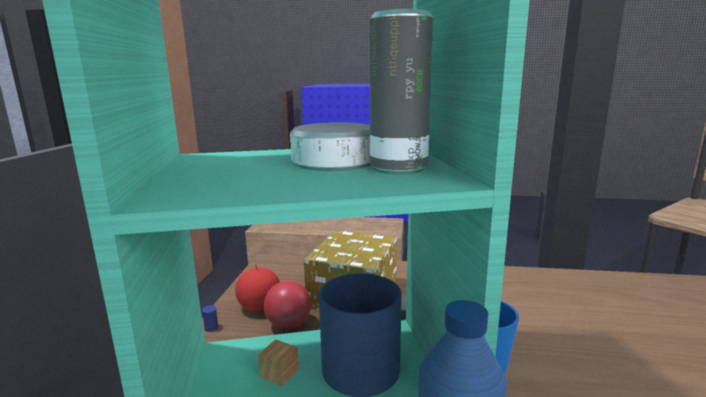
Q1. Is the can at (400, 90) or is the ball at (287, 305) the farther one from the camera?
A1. ball

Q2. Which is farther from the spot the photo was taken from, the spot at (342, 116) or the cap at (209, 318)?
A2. spot at (342, 116)

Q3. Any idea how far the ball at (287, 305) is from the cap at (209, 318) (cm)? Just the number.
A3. 11.6

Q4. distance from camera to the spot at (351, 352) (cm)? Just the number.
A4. 44.6

